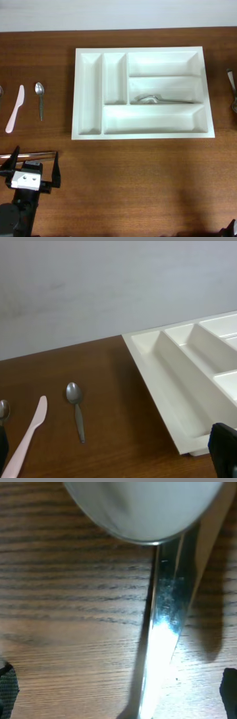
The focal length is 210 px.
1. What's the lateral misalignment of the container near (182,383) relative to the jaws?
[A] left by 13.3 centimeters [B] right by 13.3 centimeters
[B] right by 13.3 centimeters
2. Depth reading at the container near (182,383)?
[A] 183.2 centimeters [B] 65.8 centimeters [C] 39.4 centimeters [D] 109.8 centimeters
[C] 39.4 centimeters
